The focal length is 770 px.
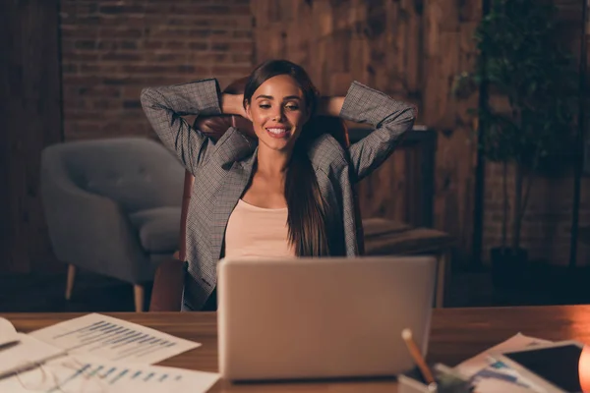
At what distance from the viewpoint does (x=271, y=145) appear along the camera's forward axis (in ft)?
7.12

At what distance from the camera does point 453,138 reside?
192 inches

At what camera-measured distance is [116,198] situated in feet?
13.6

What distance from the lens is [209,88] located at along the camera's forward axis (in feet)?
7.51

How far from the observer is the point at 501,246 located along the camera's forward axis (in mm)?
4828

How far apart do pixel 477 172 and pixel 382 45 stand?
1.00 metres

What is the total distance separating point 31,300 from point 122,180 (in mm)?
813

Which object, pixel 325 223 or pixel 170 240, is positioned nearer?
pixel 325 223

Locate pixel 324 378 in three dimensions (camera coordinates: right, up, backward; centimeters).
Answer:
(5, -29, -124)

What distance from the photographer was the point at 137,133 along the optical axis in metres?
4.79

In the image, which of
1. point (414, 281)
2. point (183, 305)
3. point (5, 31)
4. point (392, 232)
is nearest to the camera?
point (414, 281)

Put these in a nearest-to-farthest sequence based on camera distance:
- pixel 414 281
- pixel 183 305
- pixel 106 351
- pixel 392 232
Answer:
pixel 414 281 < pixel 106 351 < pixel 183 305 < pixel 392 232

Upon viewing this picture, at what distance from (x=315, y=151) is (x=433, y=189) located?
268cm

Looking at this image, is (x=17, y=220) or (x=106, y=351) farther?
(x=17, y=220)

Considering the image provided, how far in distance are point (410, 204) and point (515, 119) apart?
0.83 meters

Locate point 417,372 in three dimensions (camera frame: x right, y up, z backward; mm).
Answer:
(174, -251, -1100)

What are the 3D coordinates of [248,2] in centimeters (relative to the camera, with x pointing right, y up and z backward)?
(-29, 119, -475)

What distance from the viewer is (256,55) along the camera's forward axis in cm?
479

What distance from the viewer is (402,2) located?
479 centimetres

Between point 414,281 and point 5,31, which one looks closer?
point 414,281

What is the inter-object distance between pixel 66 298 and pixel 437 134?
2.44m

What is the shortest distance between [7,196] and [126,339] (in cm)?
358

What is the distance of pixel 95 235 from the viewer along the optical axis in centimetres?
380
